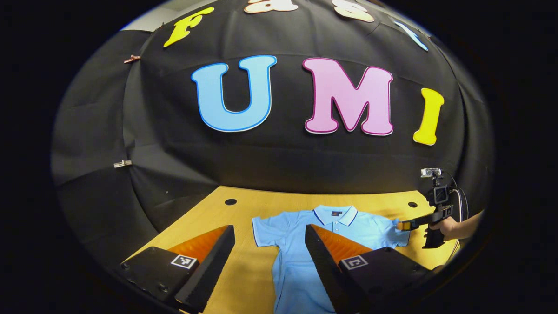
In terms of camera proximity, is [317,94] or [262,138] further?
[262,138]

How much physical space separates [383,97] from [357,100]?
0.112 m

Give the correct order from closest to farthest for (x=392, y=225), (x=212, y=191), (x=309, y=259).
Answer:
(x=309, y=259) < (x=392, y=225) < (x=212, y=191)

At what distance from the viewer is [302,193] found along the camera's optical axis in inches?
25.59

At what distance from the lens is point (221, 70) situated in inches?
17.22

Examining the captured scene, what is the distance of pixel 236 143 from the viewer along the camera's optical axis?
1.811 ft

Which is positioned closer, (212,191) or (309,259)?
(309,259)

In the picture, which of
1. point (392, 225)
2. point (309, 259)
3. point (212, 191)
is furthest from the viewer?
point (212, 191)

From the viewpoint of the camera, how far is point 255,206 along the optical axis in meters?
0.553

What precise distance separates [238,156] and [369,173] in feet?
1.751

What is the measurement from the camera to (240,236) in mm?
383

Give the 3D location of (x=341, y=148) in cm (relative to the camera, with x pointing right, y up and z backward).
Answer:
(22.1, 3.6, -50.0)

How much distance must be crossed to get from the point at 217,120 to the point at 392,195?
0.840 m

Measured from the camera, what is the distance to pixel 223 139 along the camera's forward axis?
1.807 ft

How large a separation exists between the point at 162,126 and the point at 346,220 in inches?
35.39

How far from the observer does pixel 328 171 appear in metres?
0.559

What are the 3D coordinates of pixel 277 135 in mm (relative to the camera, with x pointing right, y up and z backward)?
(-6, 84, -517)

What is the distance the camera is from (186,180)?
63.4 centimetres

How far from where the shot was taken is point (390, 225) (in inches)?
13.84

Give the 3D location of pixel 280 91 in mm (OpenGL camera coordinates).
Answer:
(6, 246, -455)

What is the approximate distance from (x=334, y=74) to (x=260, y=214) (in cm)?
61.1

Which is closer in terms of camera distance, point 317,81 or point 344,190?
point 317,81

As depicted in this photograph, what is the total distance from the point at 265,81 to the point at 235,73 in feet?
0.397
